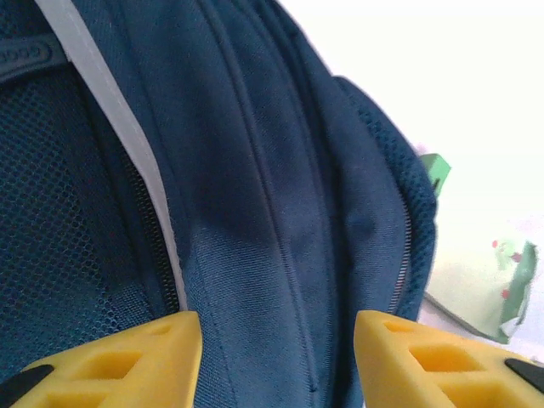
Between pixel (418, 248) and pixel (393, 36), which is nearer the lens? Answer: pixel (418, 248)
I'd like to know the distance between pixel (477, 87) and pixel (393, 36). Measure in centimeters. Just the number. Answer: 10.1
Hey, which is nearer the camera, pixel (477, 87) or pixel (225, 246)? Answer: pixel (225, 246)
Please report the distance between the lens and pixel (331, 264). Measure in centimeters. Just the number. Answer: 13.4
